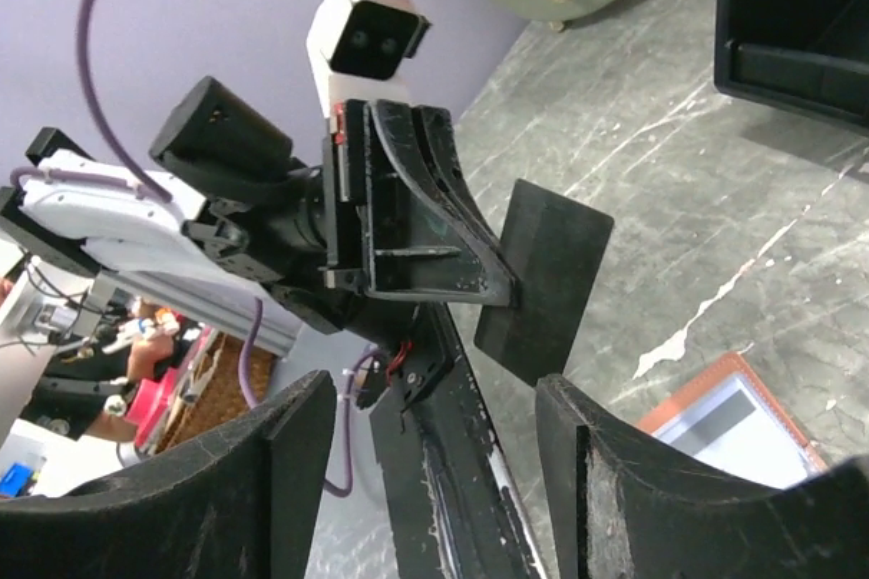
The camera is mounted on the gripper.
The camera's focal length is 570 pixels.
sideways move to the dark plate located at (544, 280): right 0.04 meters
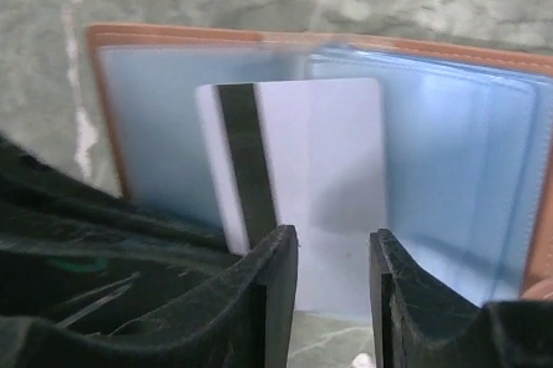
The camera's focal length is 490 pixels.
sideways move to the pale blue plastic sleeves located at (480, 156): right 0.04 meters
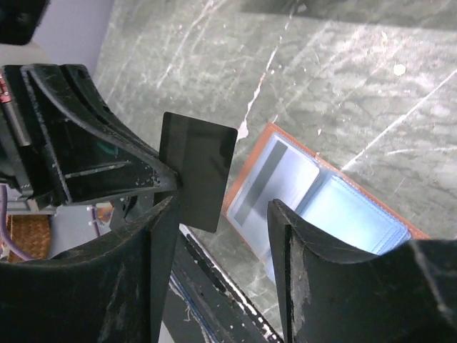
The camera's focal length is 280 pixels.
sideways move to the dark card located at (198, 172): left 0.02 meters
